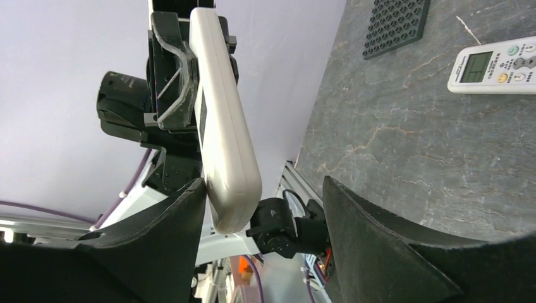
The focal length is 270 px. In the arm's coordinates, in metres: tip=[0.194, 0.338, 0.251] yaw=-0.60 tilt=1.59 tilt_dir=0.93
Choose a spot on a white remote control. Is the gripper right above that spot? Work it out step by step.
White remote control: at (493, 69)
Spot straight below the gripper: (264, 183)
Error right in the picture ≈ 0.062 m
Error up in the picture ≈ 0.145 m
Picture right, in the arm's axes = (cos(yaw), sin(yaw)) = (cos(-0.60), sin(-0.60)) = (0.825, -0.565)
Picture up, in the arm's axes = (-sin(yaw), cos(yaw)) = (0.565, 0.825)
Move = error right · picture right + error up · picture up = 0.062 · (0.825, -0.565) + 0.145 · (0.565, 0.825) = (0.133, 0.085) m
Target = tip + move = (0.194, 0.338) + (0.133, 0.085) = (0.327, 0.423) m
Length of the move = √(0.133² + 0.085²) = 0.158 m
Lined up (within 0.02 m)? 0.158 ≥ 0.02, so no
